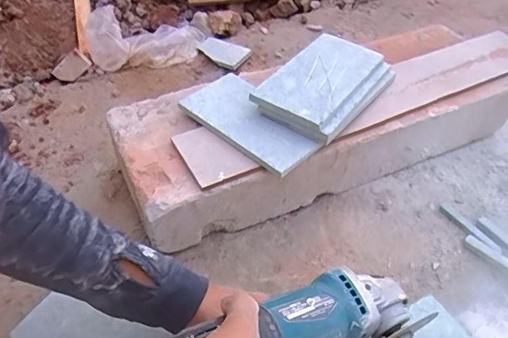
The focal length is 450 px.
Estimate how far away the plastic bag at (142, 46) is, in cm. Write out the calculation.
Endpoints: (86, 33), (209, 34)
Actual size ~ 24.1 cm
Apparent size = sqrt((209 - 86)**2 + (34 - 33)**2) = 123 px
Depth = focal length * actual size / apparent size = 450 * 24.1 / 123 = 88.2 cm
